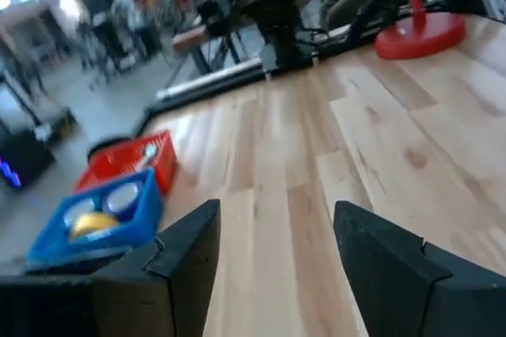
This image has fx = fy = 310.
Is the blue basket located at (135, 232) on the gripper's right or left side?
left
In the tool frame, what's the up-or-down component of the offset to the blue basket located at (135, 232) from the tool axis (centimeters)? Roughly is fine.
down 14
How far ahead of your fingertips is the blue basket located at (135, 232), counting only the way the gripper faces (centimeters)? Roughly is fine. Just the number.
22
